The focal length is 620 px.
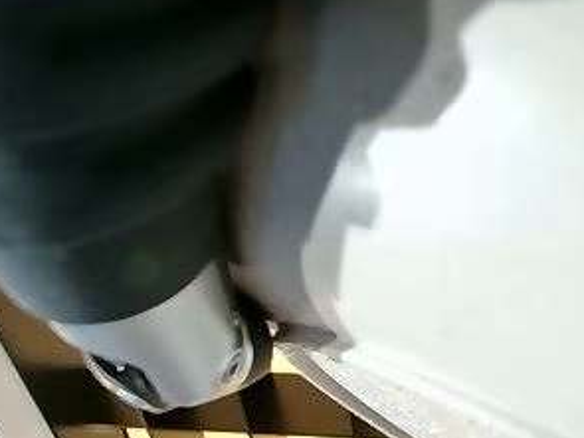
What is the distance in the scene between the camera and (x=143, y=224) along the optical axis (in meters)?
0.075

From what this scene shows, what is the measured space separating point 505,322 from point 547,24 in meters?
0.038

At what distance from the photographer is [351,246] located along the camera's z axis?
0.294 ft

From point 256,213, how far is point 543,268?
0.041 meters

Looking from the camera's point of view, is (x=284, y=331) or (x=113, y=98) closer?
(x=113, y=98)

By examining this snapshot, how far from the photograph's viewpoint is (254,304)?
0.347 feet

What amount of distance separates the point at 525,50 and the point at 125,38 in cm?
4.0

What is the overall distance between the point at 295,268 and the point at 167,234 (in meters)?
0.024

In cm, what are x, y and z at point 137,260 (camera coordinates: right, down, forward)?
(-1.9, 0.5, 7.9)

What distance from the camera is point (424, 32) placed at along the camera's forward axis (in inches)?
2.78

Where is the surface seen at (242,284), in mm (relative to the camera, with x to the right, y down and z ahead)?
(-8, 11, 104)

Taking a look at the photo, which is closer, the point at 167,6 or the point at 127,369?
the point at 167,6

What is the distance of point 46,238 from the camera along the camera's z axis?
6.9 centimetres

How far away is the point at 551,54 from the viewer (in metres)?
0.065

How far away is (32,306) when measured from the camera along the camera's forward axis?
3.20 inches

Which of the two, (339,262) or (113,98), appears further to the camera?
(339,262)

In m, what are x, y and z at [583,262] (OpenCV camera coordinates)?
(0.035, 0.005, 0.072)

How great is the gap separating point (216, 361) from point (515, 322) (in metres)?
0.048

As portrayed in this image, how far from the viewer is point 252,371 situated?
11.0 cm

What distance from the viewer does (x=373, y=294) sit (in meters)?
0.092

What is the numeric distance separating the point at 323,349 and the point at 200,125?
0.146 feet
